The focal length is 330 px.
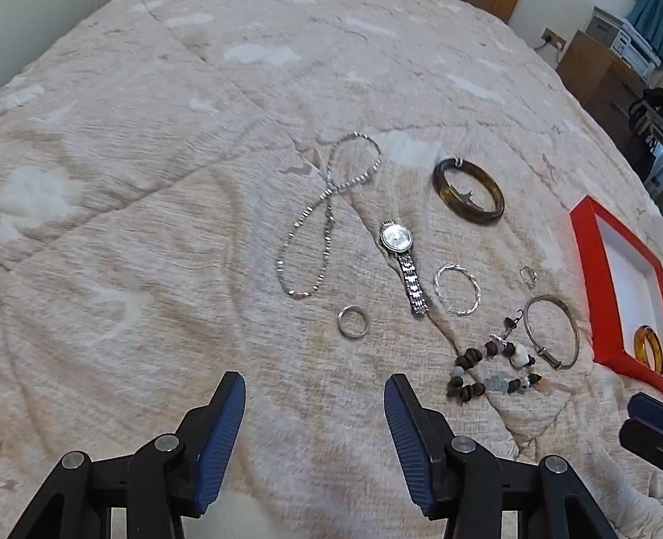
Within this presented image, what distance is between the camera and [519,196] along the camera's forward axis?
30.5 centimetres

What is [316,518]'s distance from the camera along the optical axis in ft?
0.433

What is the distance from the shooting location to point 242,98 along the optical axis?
0.292 m

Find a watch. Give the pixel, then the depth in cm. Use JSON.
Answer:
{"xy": [404, 263], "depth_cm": 22.6}

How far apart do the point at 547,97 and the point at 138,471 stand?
102.5cm

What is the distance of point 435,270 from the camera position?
0.229 m

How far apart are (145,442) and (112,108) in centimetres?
30.3

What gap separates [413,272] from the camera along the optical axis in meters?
0.224

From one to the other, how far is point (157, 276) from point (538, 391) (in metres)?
0.272

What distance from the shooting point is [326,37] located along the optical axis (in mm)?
451

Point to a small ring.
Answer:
[353, 320]

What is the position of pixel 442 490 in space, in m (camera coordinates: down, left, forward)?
(0.050, -0.026, 0.060)

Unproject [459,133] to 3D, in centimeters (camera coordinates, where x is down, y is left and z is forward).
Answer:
(-16.3, -15.1, 34.6)

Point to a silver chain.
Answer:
(326, 210)

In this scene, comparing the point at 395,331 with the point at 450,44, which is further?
the point at 450,44

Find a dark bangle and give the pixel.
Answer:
(467, 191)

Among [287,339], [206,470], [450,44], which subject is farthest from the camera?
[450,44]

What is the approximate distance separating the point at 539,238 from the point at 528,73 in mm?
856

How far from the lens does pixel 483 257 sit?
0.247 metres

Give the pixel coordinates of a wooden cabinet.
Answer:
(596, 70)

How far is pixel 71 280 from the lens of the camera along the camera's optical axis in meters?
0.164

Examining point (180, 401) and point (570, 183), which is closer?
point (180, 401)

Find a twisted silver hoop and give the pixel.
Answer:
(456, 288)
